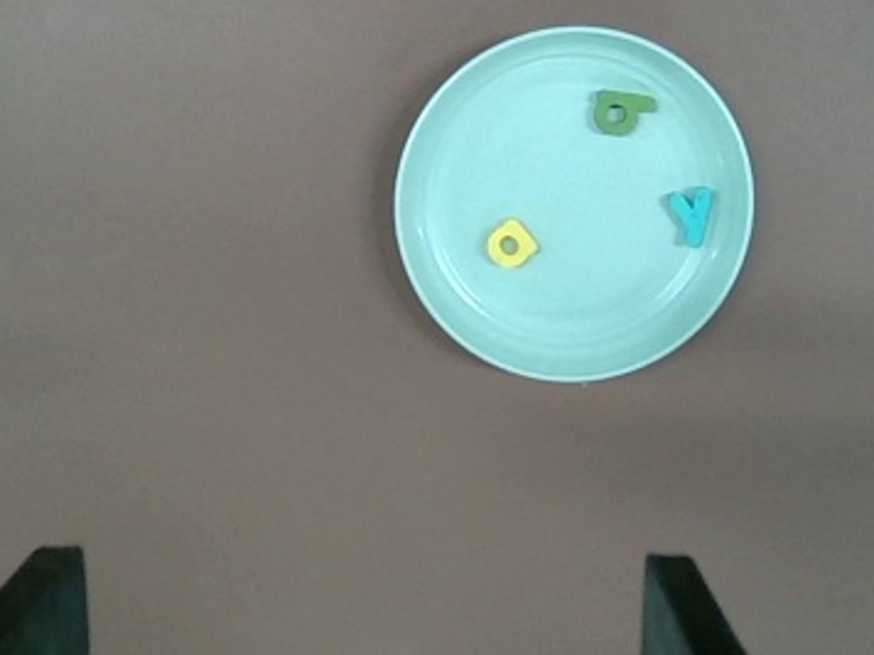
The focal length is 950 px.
In this image, the mint-green plate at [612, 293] sits on the gripper's right.
Moving straight along its axis, the tool tip reaches the level of the mint-green plate after 0.388 m.
